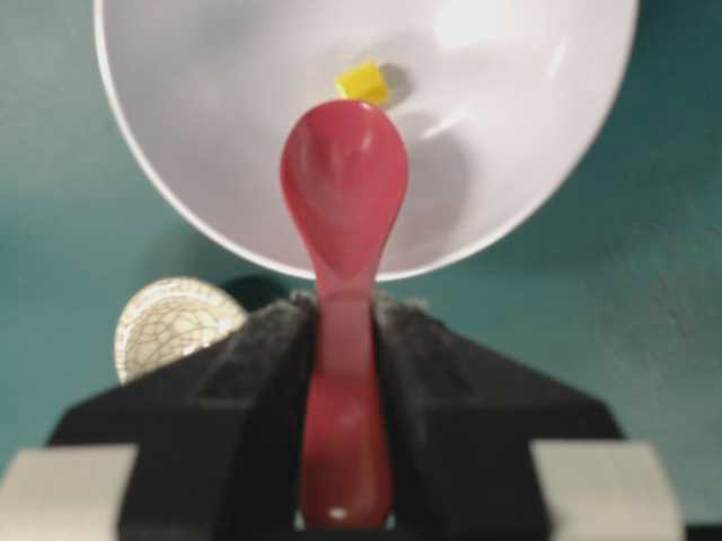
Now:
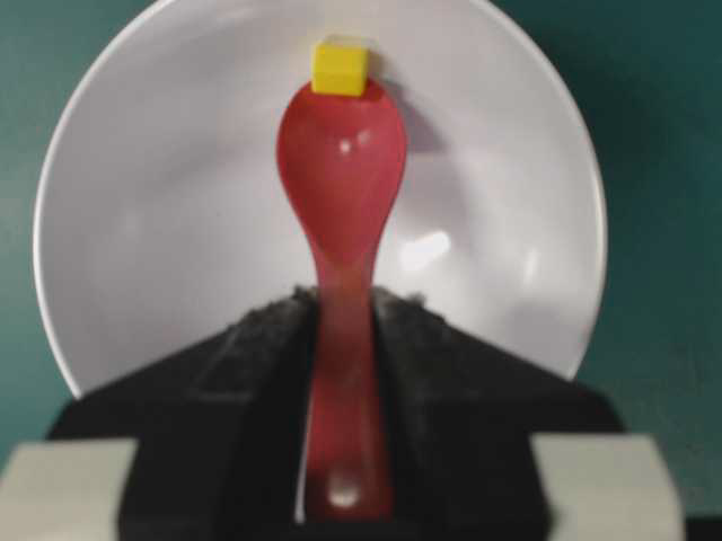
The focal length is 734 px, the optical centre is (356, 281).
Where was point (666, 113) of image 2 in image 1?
out of view
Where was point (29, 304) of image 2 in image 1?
[88, 77]
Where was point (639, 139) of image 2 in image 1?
out of view
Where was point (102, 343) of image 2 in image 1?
[156, 98]
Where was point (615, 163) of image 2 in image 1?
out of view
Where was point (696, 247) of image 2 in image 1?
out of view
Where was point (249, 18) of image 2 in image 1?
out of view
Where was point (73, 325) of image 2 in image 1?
[129, 78]
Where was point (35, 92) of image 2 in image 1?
out of view
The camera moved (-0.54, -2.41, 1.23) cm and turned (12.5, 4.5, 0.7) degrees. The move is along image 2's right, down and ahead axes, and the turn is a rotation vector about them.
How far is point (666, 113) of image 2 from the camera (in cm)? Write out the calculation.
Match in image 1: out of view, so can't triangulate
Estimated depth ≈ 23.6 cm
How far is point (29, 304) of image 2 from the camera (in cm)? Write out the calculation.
Match in image 1: (88, 77)
Lens distortion: small
Without the rotation = (88, 77) rotated by (-12.5, -4.5, -0.7) degrees = (30, 242)
Parallax in y = 242 - 304 = -62 px
Pixels from centre = 242 - 281 = -39 px
Depth = (focal length · move down - pixels from centre · move ahead) / parallax = (734 · (-2.41) - (-39) · 1.23) / (-62) = (-1768.94 - (-47.97)) / (-62) = -1720.97 / (-62) = 27.8 cm
